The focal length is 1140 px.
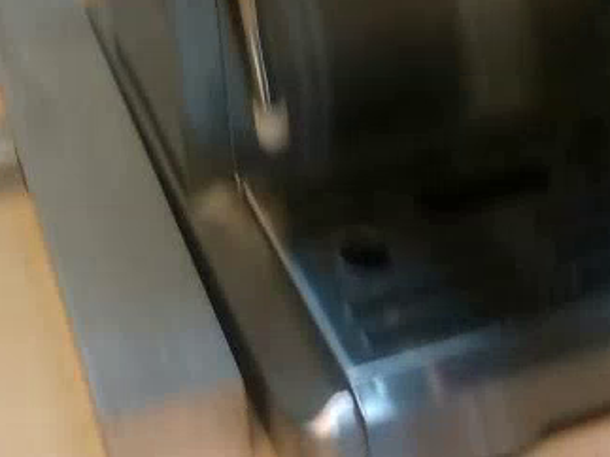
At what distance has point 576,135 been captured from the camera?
469 mm

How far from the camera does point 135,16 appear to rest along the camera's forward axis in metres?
0.466

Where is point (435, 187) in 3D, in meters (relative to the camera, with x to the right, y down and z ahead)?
(0.050, -0.015, 0.449)

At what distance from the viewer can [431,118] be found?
1.558 feet

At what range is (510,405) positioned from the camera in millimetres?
391

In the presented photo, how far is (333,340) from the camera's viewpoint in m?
0.390

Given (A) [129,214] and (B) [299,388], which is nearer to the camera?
(B) [299,388]

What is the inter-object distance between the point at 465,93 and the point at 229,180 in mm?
102

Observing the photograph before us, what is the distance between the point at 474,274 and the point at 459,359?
3.9 cm

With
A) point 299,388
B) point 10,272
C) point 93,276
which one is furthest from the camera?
point 10,272

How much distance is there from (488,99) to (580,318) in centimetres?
11.9

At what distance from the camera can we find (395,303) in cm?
40.3

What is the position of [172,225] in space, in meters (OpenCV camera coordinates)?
(-0.052, -0.001, 0.447)

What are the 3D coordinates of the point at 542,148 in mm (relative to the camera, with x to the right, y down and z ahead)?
(93, -31, 464)

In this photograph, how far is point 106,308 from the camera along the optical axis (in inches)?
16.31

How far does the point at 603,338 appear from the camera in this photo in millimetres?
395

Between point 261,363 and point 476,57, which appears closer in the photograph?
point 261,363

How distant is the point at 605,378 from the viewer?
40.4cm

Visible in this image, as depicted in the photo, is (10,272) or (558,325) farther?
(10,272)

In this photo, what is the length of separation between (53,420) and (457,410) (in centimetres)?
16.0

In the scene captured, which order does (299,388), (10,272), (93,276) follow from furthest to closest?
(10,272)
(93,276)
(299,388)

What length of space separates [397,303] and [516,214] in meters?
0.065

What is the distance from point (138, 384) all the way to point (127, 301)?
4.1 centimetres
